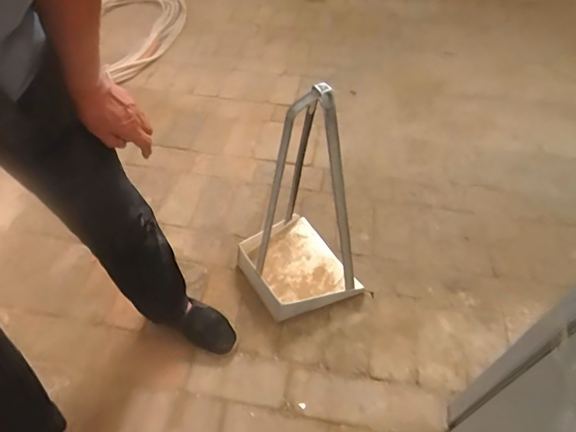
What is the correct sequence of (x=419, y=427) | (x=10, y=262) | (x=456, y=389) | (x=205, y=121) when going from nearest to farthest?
(x=419, y=427)
(x=456, y=389)
(x=10, y=262)
(x=205, y=121)

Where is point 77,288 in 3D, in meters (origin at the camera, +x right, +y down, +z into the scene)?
(-0.600, 0.207, 1.156)

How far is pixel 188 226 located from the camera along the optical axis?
1301 mm

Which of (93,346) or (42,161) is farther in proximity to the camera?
(93,346)

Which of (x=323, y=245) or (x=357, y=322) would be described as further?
(x=323, y=245)

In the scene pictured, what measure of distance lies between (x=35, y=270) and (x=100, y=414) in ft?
1.649

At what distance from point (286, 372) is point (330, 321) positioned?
184 millimetres

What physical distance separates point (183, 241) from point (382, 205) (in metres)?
0.686

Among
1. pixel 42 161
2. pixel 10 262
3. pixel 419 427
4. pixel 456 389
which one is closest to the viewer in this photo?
pixel 42 161

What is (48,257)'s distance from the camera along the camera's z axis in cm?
121.8

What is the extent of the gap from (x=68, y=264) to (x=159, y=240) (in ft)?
1.588

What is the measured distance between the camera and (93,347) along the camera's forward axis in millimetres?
1023

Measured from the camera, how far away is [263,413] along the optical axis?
958mm

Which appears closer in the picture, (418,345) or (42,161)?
(42,161)

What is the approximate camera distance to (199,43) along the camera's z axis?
199.9 cm

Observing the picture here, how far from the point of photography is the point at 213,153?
5.048 feet

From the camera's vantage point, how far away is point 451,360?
1059 millimetres

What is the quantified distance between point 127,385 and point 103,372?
6.9 cm

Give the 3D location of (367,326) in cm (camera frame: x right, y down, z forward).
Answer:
(21.5, 30.2, 112.9)

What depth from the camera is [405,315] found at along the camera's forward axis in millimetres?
1146

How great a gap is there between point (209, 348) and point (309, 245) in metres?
0.441

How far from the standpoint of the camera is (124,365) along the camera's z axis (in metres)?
0.999

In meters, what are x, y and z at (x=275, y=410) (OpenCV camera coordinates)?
(-0.030, 0.456, 0.964)
